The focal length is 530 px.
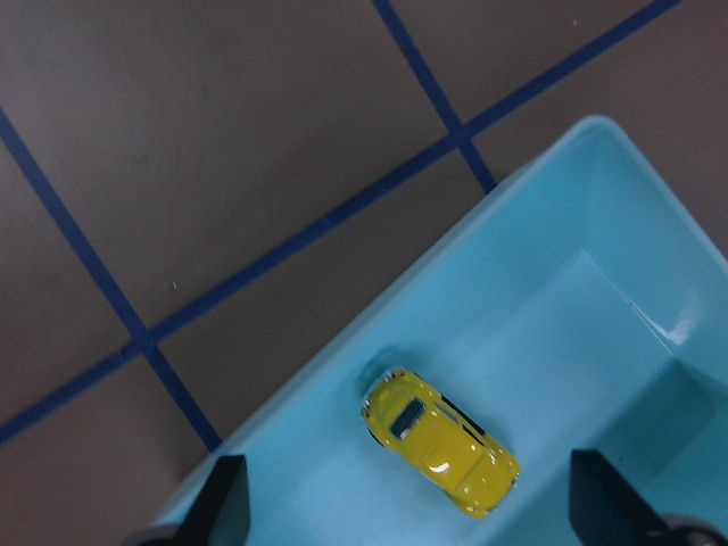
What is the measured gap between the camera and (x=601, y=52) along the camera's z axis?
35.5 centimetres

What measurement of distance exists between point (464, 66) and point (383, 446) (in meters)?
0.256

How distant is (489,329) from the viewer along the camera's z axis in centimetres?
35.2

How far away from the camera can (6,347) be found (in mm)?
330

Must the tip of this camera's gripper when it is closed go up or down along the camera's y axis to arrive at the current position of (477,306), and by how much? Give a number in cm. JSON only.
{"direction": "up", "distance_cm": 3.5}

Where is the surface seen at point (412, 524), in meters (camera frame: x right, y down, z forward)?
(0.031, 0.169, 0.355)

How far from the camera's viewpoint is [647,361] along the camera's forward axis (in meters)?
0.364

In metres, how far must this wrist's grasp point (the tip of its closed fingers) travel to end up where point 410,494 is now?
0.214

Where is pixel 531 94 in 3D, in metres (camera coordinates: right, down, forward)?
(0.110, -0.119, 0.352)

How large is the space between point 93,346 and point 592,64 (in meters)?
0.375

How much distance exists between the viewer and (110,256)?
333 millimetres

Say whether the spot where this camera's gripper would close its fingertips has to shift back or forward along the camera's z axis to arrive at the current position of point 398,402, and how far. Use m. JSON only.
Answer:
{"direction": "forward", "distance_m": 0.157}

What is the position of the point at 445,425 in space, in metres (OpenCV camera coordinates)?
(0.047, 0.091, 0.316)

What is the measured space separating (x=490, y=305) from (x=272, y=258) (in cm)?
14.7

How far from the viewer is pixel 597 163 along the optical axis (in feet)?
0.972

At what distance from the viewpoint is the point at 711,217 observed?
0.366 m

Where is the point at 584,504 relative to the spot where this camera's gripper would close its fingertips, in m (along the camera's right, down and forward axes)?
(0.044, 0.002, -0.025)

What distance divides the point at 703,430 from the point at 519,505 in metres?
0.141

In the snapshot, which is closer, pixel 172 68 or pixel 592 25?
pixel 172 68

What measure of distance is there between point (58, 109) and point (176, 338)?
0.160m

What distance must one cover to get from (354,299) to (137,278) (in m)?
0.138

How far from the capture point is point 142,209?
0.334 m

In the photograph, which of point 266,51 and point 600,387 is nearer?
point 266,51

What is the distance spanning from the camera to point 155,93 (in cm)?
33.2
